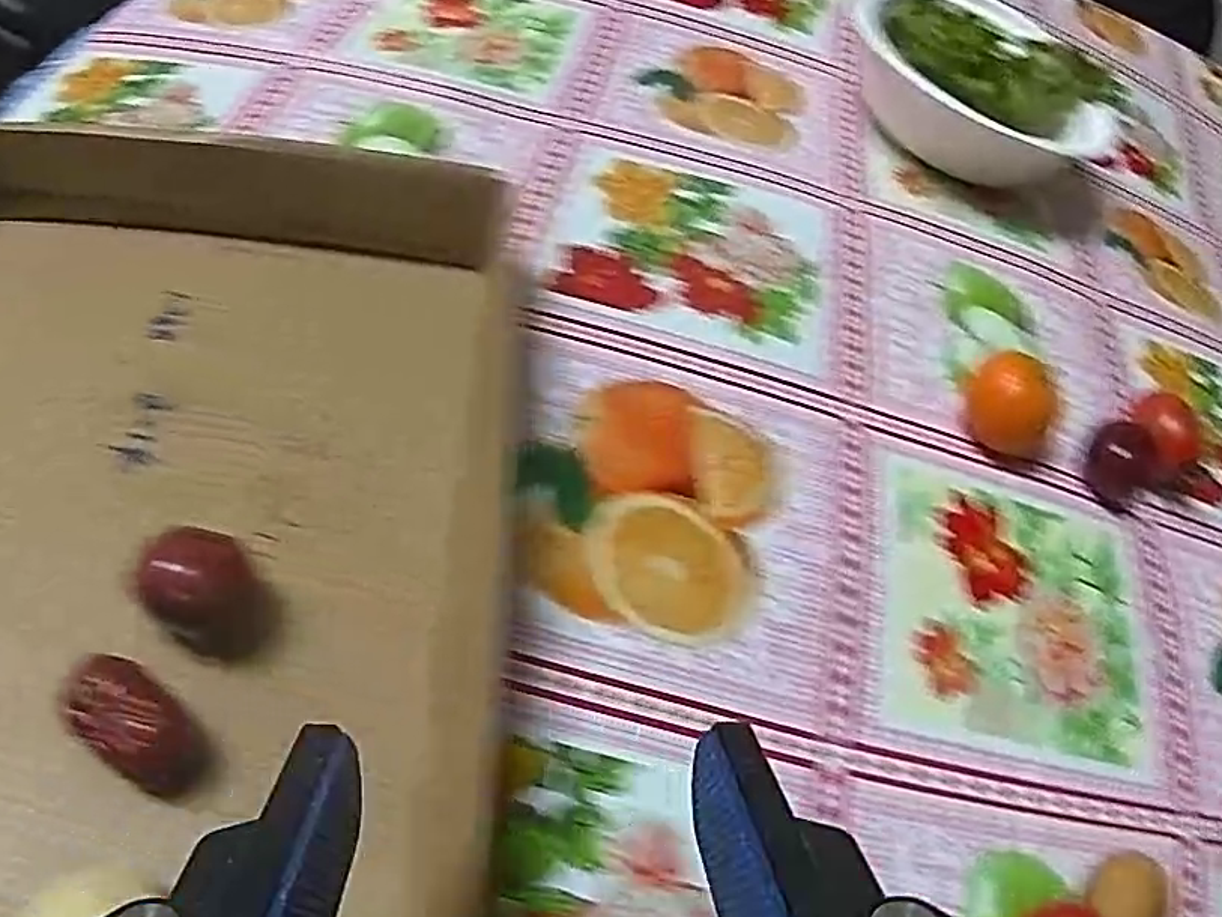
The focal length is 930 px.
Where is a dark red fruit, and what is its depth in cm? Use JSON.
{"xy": [114, 705], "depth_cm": 17.5}
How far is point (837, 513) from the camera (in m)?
0.26
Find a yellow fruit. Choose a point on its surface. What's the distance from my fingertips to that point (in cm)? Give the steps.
Where the fingertips would meet: pixel (522, 750), depth ≈ 13.1 cm
Yellow fruit: pixel (674, 576), depth ≈ 24.3 cm
Ahead = object depth − fingertip depth = 24.3 − 13.1 = 11.2 cm
Right of the fingertips ≈ 4.0 cm
Down from the fingertips ≈ -1.7 cm
Distance = √(ahead² + right² + down²) = √(11.2² + 4.0² + (-1.7)²) = 12.0 cm
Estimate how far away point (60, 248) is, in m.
0.28
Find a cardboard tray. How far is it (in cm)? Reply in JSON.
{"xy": [63, 346], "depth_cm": 25.4}
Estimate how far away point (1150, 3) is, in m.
1.12
